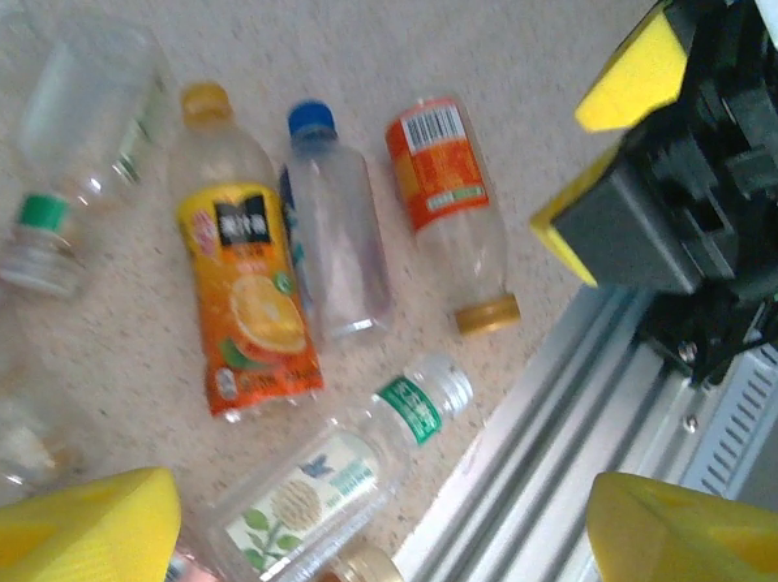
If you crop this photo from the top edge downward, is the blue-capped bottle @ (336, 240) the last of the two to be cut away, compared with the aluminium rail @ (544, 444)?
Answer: no
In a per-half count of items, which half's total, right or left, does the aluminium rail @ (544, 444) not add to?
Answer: left
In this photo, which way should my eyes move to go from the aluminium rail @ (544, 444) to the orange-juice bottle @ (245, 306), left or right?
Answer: left
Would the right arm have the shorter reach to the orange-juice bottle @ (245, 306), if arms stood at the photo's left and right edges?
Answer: no
